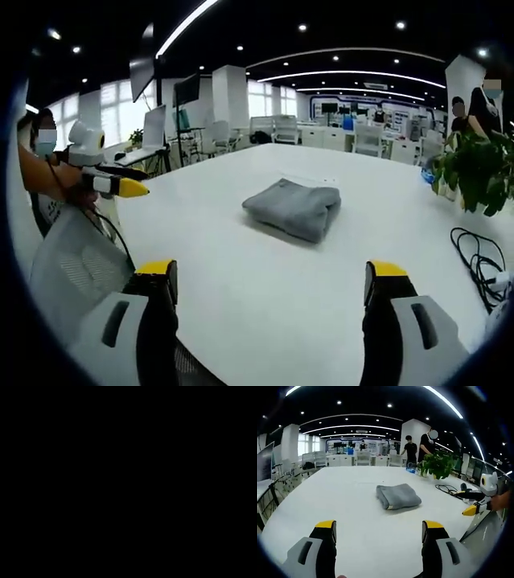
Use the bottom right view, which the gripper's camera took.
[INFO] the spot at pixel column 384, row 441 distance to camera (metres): 5.664
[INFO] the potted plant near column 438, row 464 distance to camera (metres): 0.662
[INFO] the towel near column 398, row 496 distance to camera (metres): 0.380
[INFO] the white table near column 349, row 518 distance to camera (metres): 0.275
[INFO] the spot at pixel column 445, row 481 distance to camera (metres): 0.888
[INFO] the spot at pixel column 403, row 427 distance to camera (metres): 3.417
